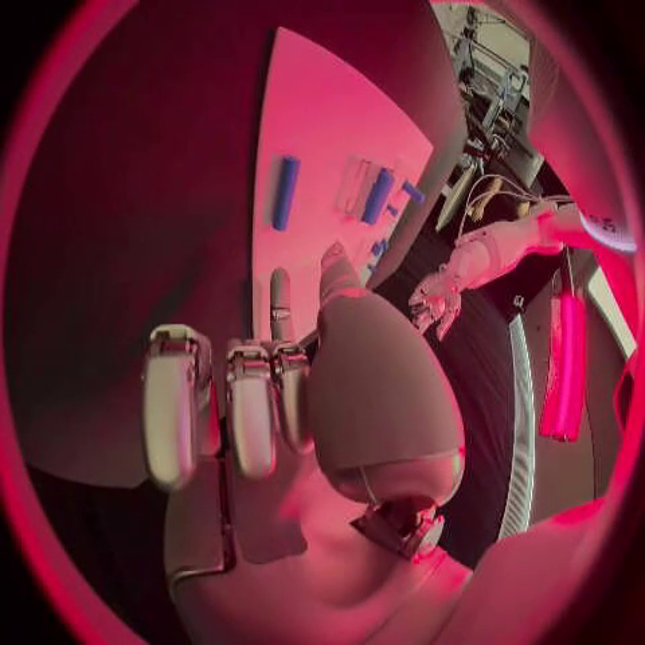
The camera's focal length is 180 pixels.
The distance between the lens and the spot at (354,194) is 20.0 centimeters.
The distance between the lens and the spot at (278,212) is 14.0 centimeters.
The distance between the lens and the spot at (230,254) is 14.5 centimeters.
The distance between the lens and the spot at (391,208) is 29.5 centimeters.
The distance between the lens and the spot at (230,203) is 11.6 centimeters.
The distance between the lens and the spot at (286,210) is 13.9 centimeters.
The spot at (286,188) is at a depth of 12.6 centimeters.
